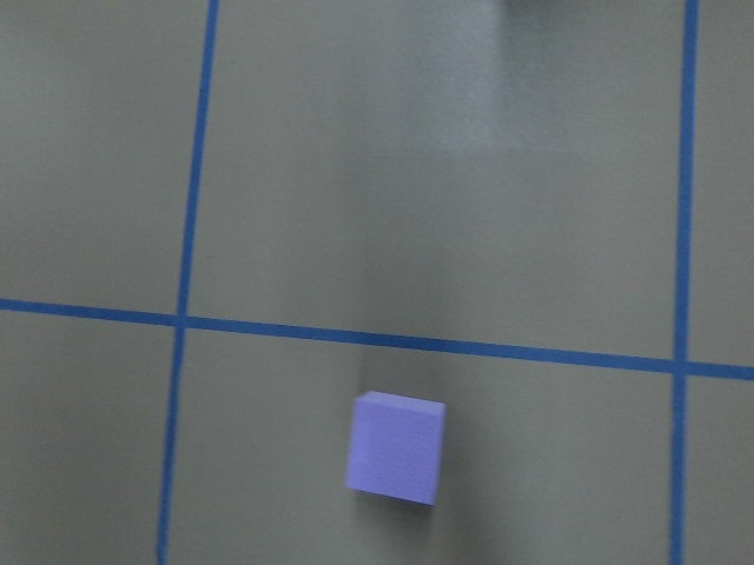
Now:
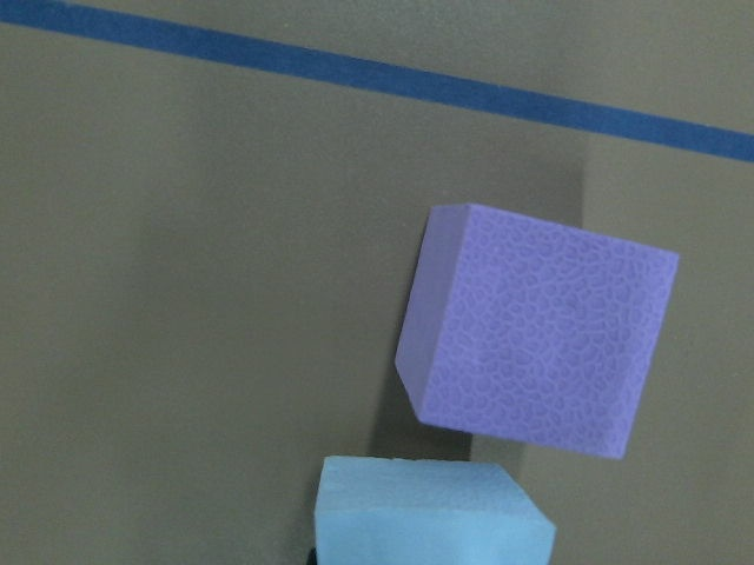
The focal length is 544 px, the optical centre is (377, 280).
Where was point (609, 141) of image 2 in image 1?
[453, 356]
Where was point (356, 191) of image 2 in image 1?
[338, 386]
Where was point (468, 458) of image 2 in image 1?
[402, 517]
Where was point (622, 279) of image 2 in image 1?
[419, 426]
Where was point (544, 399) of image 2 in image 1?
[393, 477]
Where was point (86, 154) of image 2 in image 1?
[230, 378]
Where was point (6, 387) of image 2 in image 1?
[197, 480]
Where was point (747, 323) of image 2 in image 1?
[543, 442]
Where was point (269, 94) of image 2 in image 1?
[300, 348]
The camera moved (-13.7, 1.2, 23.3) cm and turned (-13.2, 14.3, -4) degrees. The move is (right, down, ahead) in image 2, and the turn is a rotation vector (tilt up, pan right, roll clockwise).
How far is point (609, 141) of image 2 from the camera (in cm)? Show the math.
In image 1: (453, 356)
Lens distortion: small
Corrected for the turn = (453, 356) rotated by (13.2, -14.3, 4) degrees = (315, 230)
Parallax in x = 315 - 609 = -294 px
Pixels from centre = 315 - 377 = -62 px
Depth = (focal length * move right - pixels from centre * move ahead) / parallax = (544 * (-13.7) - (-62) * 23.3) / (-294) = (-7452.8 - (-1444.6)) / (-294) = -6008.2 / (-294) = 20.4 cm
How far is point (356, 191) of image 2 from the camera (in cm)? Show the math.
In image 1: (338, 386)
Lens distortion: small
Corrected for the turn = (338, 386) rotated by (13.2, -14.3, 4) degrees = (194, 253)
Parallax in x = 194 - 356 = -162 px
Pixels from centre = 194 - 377 = -183 px
Depth = (focal length * move right - pixels from centre * move ahead) / parallax = (544 * (-13.7) - (-183) * 23.3) / (-162) = (-7452.8 - (-4263.9)) / (-162) = -3188.9 / (-162) = 19.7 cm
